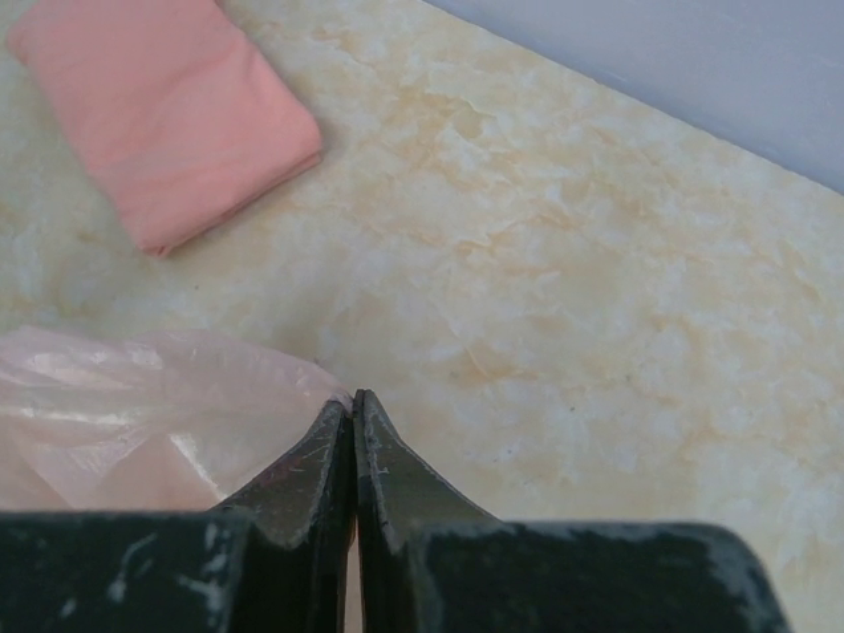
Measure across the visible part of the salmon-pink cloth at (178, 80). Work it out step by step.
True span ~ 15.9 cm
Edge pixels: (73, 147), (246, 38)
Span in pixels = sqrt((246 - 73)**2 + (147 - 38)**2) = 204 px
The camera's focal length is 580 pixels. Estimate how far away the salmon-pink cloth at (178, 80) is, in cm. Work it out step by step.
Distance = focal length * true span / span in pixels = 580 * 15.9 / 204 = 45.2 cm
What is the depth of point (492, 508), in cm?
40.2
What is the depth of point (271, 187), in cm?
43.9
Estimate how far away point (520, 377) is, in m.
0.42
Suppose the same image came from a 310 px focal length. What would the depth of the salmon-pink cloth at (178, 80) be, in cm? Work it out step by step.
Distance = focal length * true span / span in pixels = 310 * 15.9 / 204 = 24.2 cm
